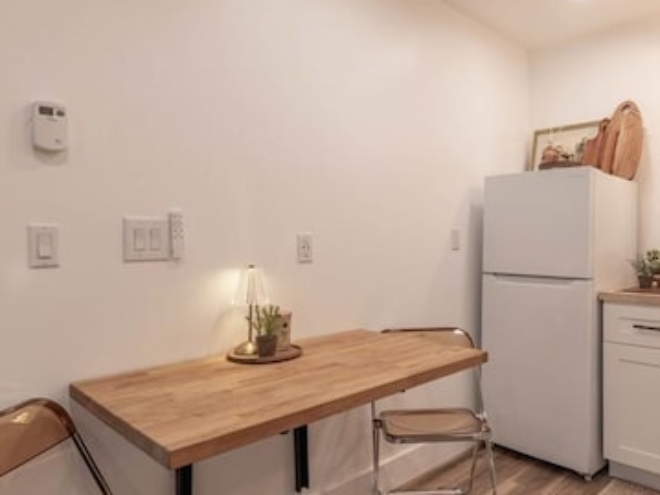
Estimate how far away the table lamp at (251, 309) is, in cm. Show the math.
Opposite edges: (256, 264), (242, 356)
Real size ≈ 31.1 cm
Apparent size = √((256 - 242)² + (356 - 264)²) = 93 px
Focal length ≈ 520 px
Depth = focal length · real size / apparent size = 520 · 31.1 / 93 = 173.9 cm
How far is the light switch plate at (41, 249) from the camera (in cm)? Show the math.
Opposite edges: (43, 224), (43, 268)
Real size ≈ 11.7 cm
Apparent size = 268 - 224 = 44 px
Depth = focal length · real size / apparent size = 520 · 11.7 / 44 = 138.3 cm
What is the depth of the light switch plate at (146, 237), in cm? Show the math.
Opposite edges: (122, 240), (170, 240)
Real size ≈ 14.7 cm
Apparent size = 170 - 122 = 48 px
Depth = focal length · real size / apparent size = 520 · 14.7 / 48 = 159.2 cm
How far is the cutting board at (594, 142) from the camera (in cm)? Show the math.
Opposite edges: (605, 118), (596, 167)
Real size ≈ 27.4 cm
Apparent size = √((605 - 596)² + (167 - 118)²) = 50 px
Depth = focal length · real size / apparent size = 520 · 27.4 / 50 = 285.0 cm
